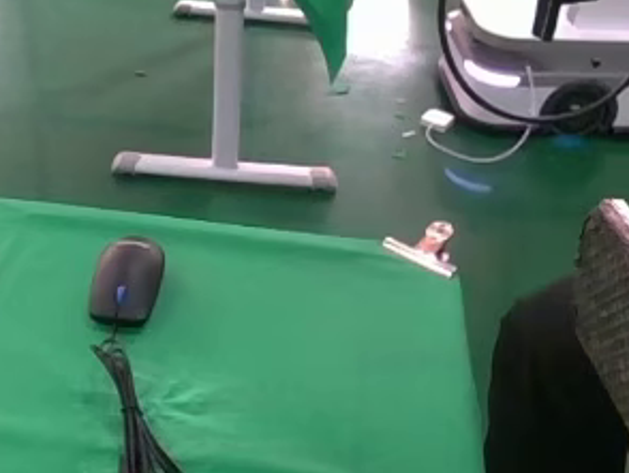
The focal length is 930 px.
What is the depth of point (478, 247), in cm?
204.5
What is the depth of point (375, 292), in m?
0.837
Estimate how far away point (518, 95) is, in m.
2.460
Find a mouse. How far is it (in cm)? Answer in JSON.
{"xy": [129, 270], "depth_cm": 79.2}
